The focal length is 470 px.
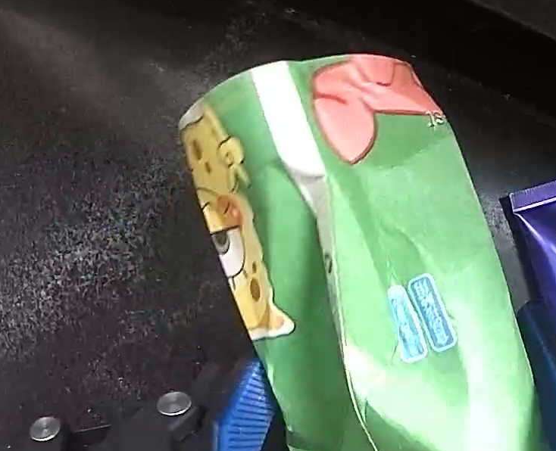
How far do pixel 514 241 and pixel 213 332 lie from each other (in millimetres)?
95

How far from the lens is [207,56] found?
0.486 ft

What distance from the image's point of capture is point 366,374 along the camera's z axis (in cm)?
7.9

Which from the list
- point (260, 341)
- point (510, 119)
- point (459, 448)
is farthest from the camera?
point (510, 119)

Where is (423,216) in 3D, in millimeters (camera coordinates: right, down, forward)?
(28, -2, 86)

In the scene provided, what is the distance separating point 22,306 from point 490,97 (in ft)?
0.57

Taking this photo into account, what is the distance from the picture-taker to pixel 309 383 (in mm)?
91

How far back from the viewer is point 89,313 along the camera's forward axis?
0.14m

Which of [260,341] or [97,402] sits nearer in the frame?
[260,341]

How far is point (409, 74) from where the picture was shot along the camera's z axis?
0.09m

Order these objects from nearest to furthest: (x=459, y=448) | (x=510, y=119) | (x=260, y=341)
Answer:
(x=459, y=448)
(x=260, y=341)
(x=510, y=119)

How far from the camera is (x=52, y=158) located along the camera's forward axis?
15.1 centimetres

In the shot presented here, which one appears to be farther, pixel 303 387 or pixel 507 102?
pixel 507 102

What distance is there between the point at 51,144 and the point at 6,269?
4.7 cm

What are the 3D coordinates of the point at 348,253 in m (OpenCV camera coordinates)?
(0.013, 0.005, 0.084)

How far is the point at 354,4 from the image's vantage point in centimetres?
12.7

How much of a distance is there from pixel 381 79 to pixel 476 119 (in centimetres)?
6.0

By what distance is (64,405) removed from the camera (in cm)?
14.0

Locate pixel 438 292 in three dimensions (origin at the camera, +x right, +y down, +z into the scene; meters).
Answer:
(0.030, 0.013, 0.083)

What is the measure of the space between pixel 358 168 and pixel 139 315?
8.9 cm

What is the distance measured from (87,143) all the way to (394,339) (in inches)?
4.76

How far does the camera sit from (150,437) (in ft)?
0.24

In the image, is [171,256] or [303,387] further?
[171,256]
